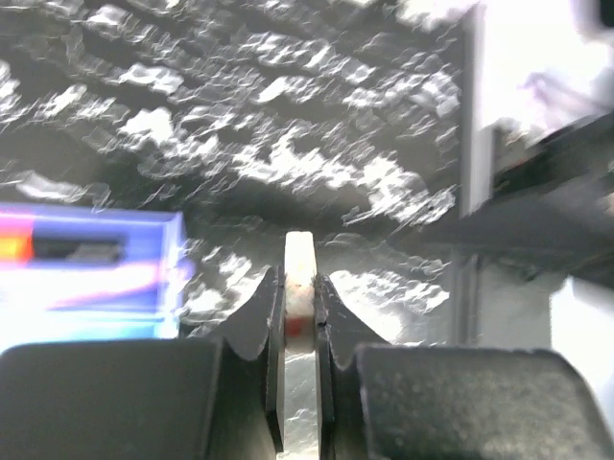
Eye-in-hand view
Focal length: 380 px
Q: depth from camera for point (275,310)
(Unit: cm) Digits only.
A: 10.6
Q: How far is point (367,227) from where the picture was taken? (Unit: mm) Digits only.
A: 412
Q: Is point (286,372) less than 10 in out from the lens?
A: no
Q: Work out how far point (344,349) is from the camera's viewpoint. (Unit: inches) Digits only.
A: 3.0
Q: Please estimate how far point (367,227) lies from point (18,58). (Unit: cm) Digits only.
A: 38.5
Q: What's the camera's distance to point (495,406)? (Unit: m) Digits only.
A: 0.031
